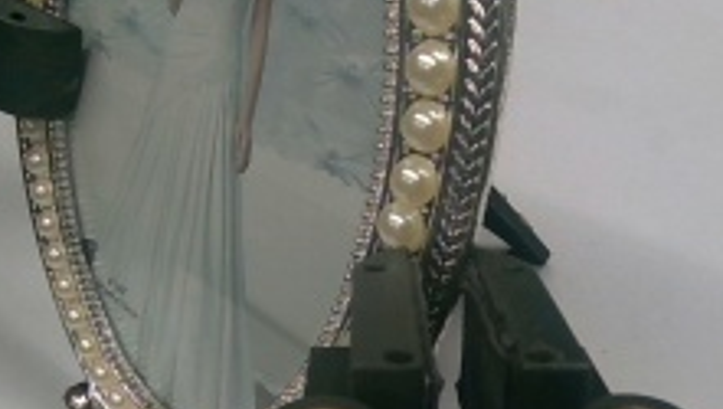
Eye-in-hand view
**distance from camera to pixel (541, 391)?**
2.8 inches

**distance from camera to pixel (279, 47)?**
4.7 inches

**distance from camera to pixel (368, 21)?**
4.0 inches

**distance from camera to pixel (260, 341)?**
5.0 inches

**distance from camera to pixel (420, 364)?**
2.7 inches

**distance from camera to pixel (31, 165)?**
6.7 inches

